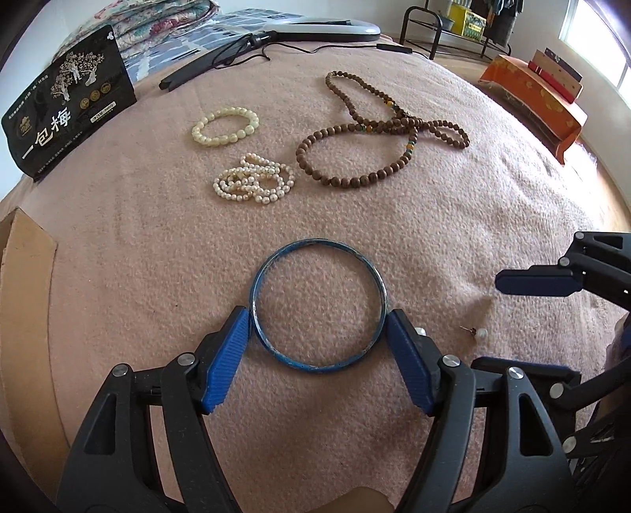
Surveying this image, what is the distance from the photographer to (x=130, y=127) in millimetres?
203

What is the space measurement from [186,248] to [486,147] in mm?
277

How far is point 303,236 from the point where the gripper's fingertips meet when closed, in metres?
0.043

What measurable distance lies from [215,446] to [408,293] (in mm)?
129

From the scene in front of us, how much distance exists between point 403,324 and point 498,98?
1.762 m

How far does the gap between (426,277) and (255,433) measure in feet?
0.397

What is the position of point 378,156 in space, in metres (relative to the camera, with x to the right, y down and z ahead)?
(0.046, -0.068, 0.167)

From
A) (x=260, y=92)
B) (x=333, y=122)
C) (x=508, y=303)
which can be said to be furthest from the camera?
(x=260, y=92)

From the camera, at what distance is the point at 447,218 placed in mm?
146

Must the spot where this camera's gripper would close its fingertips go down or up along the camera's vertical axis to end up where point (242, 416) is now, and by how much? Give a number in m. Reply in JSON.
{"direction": "down", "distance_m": 0.045}

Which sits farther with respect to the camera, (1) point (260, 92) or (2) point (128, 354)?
(1) point (260, 92)

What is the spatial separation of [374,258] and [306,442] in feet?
0.337

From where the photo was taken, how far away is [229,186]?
150 millimetres

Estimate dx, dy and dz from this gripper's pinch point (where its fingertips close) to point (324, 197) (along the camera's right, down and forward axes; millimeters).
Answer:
(5, -67, 17)

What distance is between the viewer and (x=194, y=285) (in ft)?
0.394

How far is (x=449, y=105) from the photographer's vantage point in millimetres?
222

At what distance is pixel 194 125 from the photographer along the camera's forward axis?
19.0 centimetres

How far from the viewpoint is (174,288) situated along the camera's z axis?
11.9cm

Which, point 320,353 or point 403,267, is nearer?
point 320,353

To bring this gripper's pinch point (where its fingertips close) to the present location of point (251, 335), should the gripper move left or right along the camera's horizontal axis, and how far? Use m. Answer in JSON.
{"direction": "left", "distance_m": 0.031}

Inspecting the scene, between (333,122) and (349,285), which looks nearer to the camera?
(349,285)

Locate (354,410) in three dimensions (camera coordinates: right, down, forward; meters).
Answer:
(0.018, 0.076, 0.095)

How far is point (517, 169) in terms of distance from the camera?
0.179m

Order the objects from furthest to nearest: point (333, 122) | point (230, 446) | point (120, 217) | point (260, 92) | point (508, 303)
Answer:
point (260, 92) → point (333, 122) → point (120, 217) → point (508, 303) → point (230, 446)

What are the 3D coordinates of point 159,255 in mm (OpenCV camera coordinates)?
(-97, 4, 128)

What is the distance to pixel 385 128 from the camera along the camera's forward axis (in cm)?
17.9

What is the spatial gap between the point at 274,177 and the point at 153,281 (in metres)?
0.101
